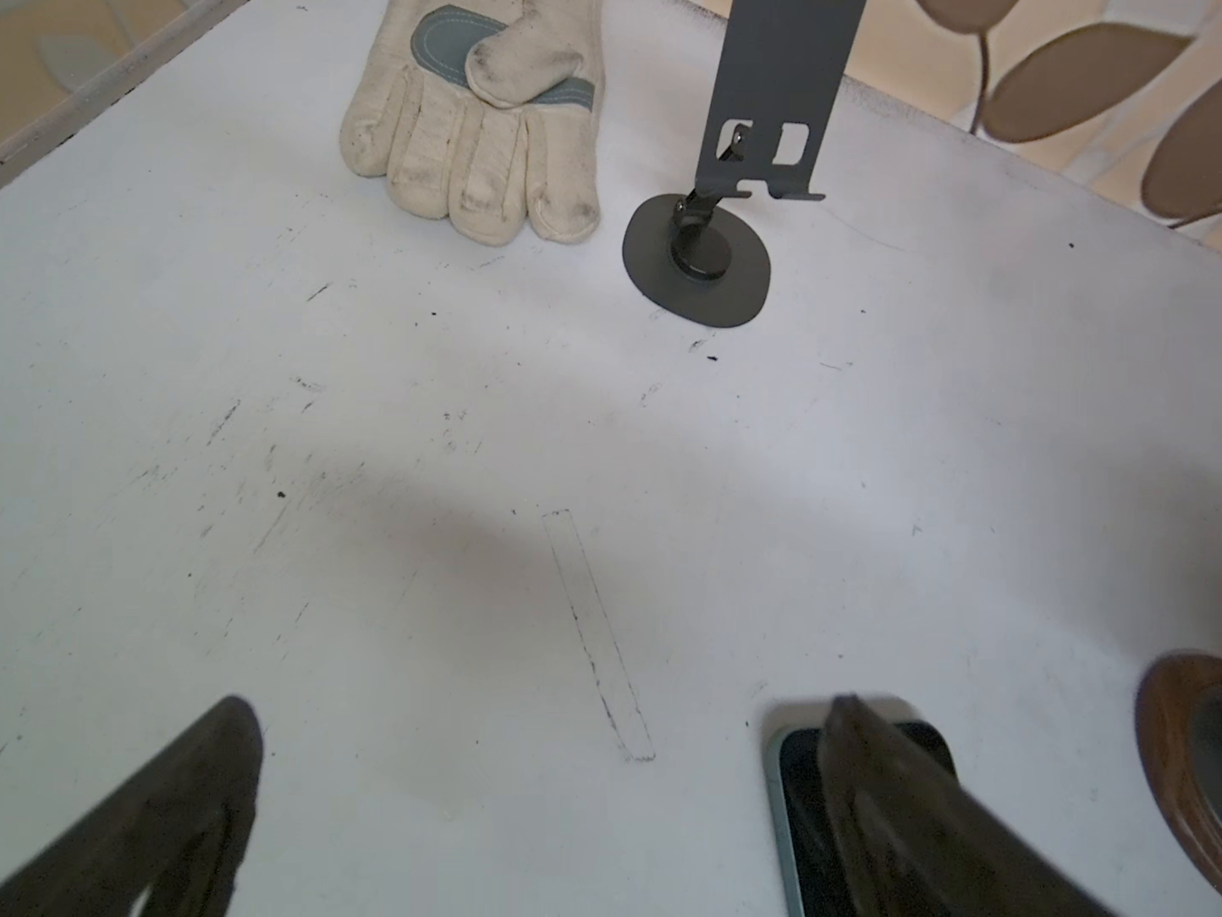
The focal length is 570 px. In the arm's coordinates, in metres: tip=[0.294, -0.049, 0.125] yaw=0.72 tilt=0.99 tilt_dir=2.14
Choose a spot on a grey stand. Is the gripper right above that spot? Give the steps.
Grey stand: pixel (779, 77)
Where the gripper would land: (469, 735)
Error right in the image ≈ 0.106 m
Error up in the image ≈ 0.225 m
Image right, in the arm's axes = (cos(yaw), sin(yaw)) = (cos(0.72), sin(0.72)) = (0.752, 0.659)
Image up, in the arm's axes = (-sin(yaw), cos(yaw)) = (-0.659, 0.752)
Move = error right · image right + error up · image up = 0.106 · (0.752, 0.659) + 0.225 · (-0.659, 0.752) = (-0.069, 0.239) m
Target = tip + move = (0.294, -0.049) + (-0.069, 0.239) = (0.225, 0.190) m
Distance to move = √((-0.069)² + 0.239²) = 0.249 m
Lined up (within 0.02 m)? 0.249 ≥ 0.02, so no
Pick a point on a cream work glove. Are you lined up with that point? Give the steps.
Cream work glove: pixel (481, 102)
Where the gripper would land: (469, 735)
Error right in the image ≈ -0.012 m, after correcting for the viewing angle (in raw pixels, the point is right of the landing spot)
Error up in the image ≈ 0.286 m
Image right, in the arm's axes = (cos(yaw), sin(yaw)) = (cos(0.72), sin(0.72)) = (0.752, 0.659)
Image up, in the arm's axes = (-sin(yaw), cos(yaw)) = (-0.659, 0.752)
Move = error right · image right + error up · image up = -0.012 · (0.752, 0.659) + 0.286 · (-0.659, 0.752) = (-0.197, 0.207) m
Target = tip + move = (0.294, -0.049) + (-0.197, 0.207) = (0.097, 0.158) m
Distance to move = √((-0.197)² + 0.207²) = 0.286 m
Lined up (within 0.02 m)? 0.286 ≥ 0.02, so no
